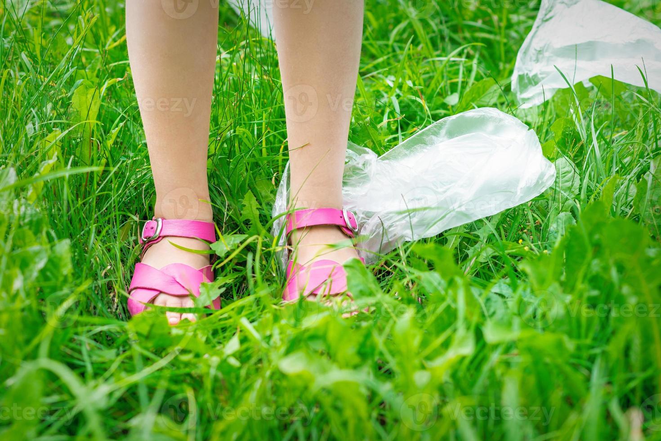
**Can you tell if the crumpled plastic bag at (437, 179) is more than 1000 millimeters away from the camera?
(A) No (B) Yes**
A

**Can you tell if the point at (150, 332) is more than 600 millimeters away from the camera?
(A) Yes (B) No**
B

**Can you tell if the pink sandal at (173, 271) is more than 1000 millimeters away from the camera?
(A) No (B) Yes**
A

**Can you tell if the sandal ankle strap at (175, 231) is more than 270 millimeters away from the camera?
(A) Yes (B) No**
A

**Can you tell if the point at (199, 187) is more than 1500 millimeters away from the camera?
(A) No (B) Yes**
A

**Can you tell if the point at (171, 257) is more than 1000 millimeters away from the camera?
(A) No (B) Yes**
A

